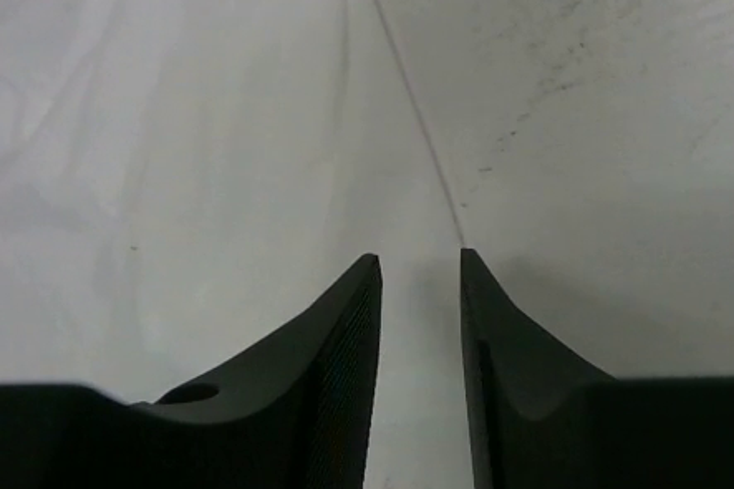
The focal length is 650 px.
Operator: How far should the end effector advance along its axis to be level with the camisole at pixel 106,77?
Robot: about 10.7 centimetres
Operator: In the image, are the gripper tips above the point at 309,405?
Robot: yes
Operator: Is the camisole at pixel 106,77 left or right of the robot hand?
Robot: left
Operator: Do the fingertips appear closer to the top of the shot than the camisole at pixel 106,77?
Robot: no
